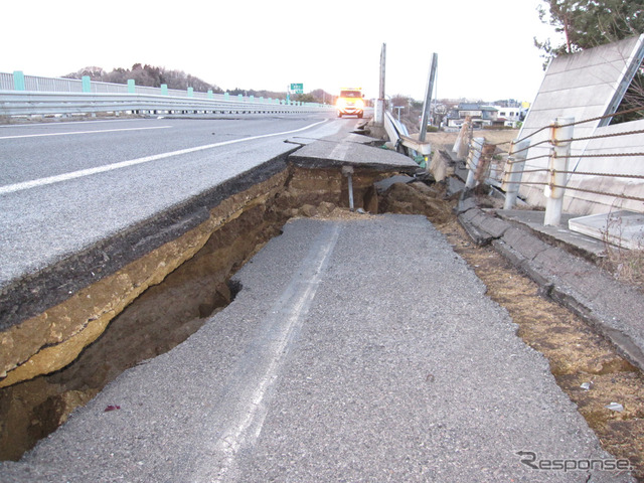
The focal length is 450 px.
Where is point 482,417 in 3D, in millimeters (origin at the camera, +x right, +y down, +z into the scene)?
(742, 812, 2090)

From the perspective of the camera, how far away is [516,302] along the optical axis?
3.53 meters

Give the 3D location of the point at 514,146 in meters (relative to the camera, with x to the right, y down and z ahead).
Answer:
(3.03, -1.50, 7.11)

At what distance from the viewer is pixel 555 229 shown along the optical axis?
15.5 feet

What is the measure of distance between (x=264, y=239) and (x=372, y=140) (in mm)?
7281

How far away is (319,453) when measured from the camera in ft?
6.13

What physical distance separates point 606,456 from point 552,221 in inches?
137

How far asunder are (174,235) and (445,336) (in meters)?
2.05

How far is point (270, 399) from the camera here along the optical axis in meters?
2.20

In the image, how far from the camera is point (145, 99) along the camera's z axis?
19359mm

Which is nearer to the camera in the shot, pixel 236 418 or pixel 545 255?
pixel 236 418

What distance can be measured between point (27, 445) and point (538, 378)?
2.67 metres

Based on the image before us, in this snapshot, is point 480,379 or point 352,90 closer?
point 480,379

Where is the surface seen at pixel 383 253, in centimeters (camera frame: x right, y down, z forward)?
(62, 12, 455)

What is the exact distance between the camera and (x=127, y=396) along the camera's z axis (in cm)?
227

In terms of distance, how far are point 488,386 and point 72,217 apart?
9.41ft

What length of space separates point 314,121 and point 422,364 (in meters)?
21.6

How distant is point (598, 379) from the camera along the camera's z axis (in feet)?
8.13

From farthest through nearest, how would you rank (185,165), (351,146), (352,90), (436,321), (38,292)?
(352,90)
(351,146)
(185,165)
(436,321)
(38,292)

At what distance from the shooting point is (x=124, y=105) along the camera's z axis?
18.0 meters

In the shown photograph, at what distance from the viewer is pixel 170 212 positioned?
3.51 metres

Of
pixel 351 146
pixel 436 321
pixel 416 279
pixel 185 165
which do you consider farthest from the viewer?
pixel 351 146

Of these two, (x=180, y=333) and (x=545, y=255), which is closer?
(x=180, y=333)
